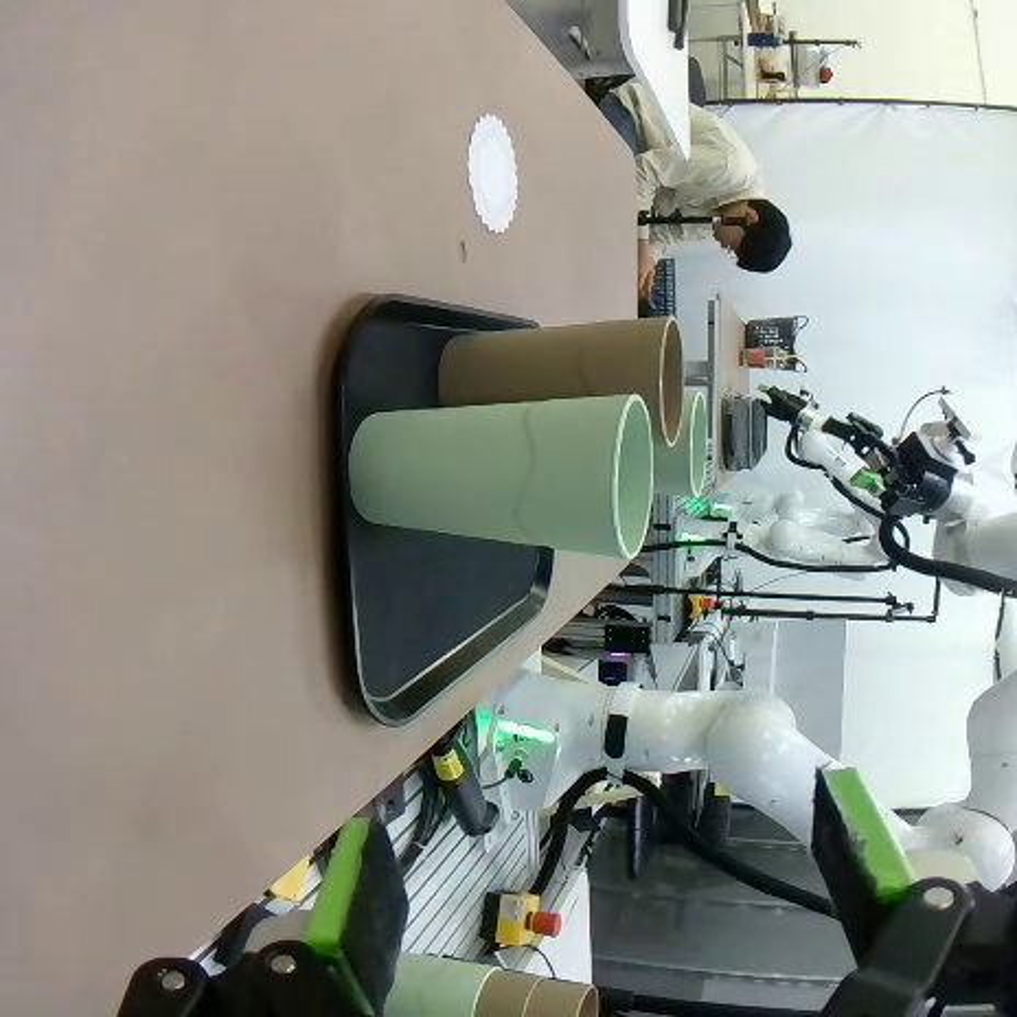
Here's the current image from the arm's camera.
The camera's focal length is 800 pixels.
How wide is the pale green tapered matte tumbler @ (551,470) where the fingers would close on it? Approximately 0.068 m.
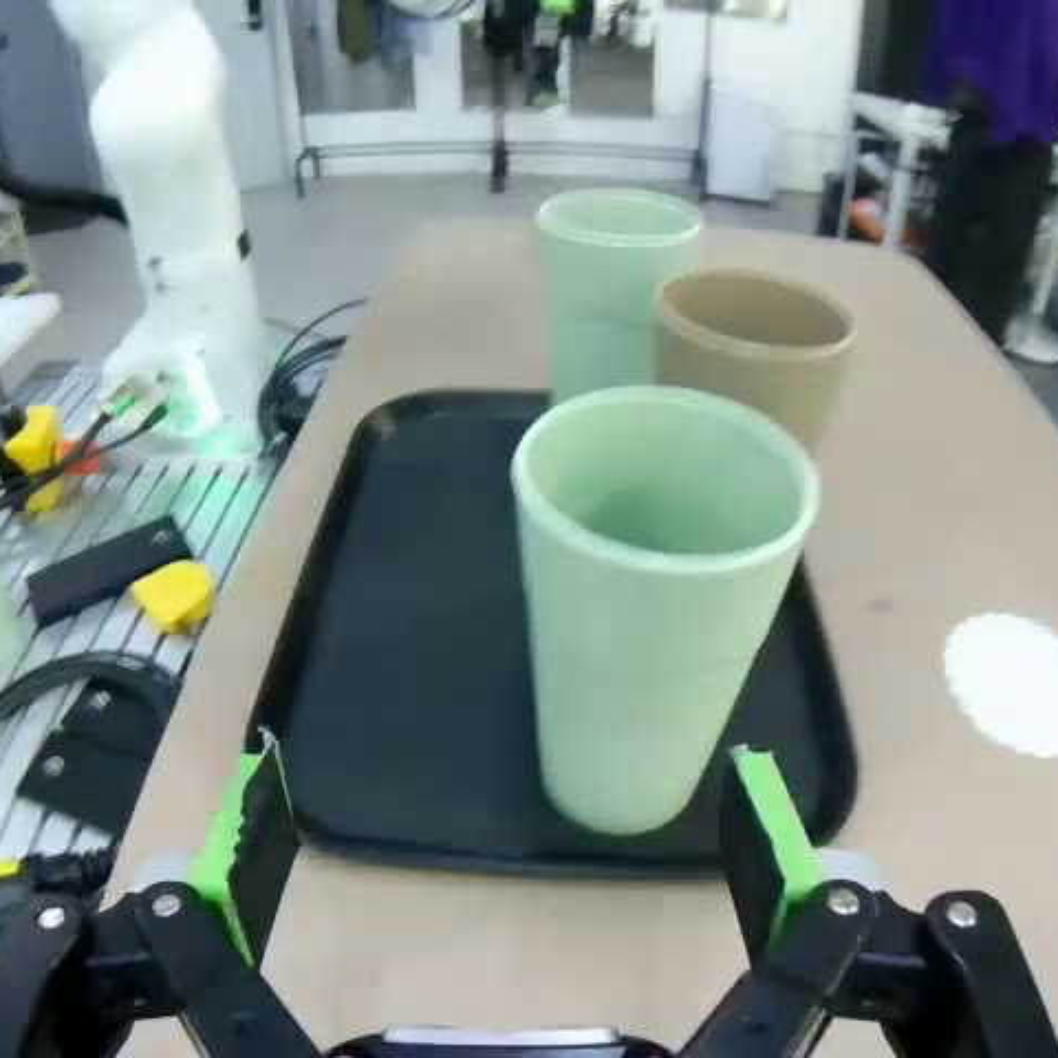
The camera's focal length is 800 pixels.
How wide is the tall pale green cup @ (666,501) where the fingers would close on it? Approximately 0.075 m.
